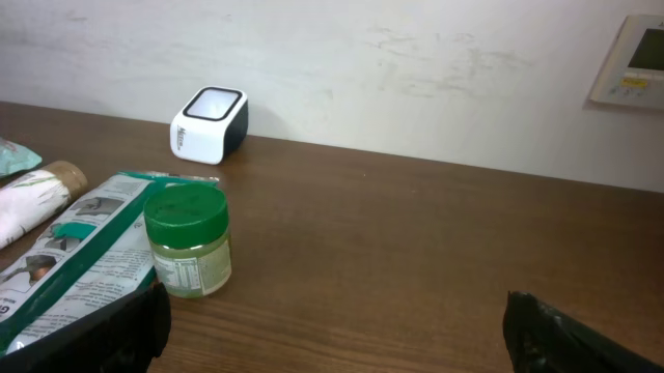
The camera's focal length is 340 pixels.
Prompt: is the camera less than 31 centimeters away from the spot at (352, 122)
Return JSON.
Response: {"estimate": false}

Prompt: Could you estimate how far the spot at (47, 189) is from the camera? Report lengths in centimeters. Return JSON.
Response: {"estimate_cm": 36.0}

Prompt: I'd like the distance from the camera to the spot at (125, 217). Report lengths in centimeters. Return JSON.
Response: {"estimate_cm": 36.3}

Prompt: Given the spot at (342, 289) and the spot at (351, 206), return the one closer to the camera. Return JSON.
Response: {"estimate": "spot at (342, 289)"}

